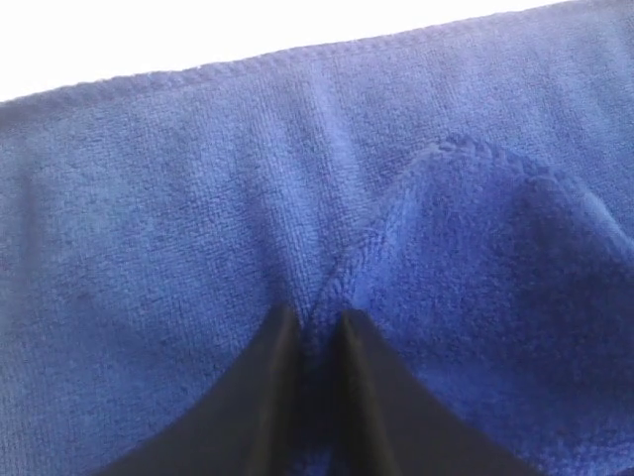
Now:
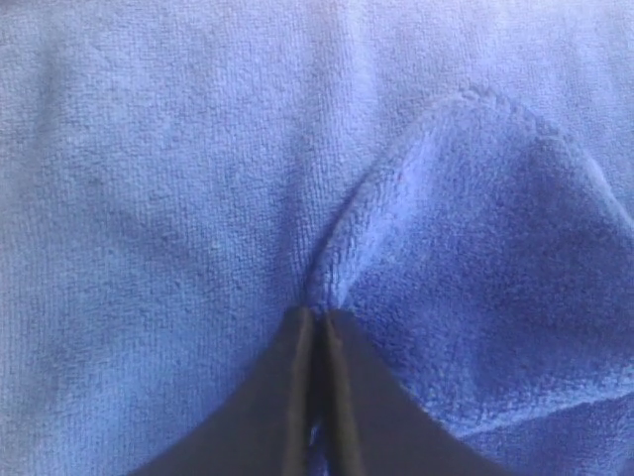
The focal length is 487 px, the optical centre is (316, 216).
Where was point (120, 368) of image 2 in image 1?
out of view
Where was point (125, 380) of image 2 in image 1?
out of view
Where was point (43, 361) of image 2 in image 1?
out of view
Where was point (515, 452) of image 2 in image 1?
out of view
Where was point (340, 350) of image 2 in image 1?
on the gripper
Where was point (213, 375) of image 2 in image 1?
out of view
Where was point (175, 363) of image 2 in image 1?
out of view
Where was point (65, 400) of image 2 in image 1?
out of view
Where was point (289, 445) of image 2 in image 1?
on the gripper
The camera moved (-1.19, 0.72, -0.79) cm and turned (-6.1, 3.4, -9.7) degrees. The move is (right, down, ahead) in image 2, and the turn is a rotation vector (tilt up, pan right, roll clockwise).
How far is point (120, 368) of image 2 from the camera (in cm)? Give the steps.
Match in image 1: out of view, so can't triangulate
Depth ≈ 11.4 cm
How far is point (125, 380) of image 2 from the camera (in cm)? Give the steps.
Match in image 1: out of view, so can't triangulate
Depth ≈ 11.4 cm
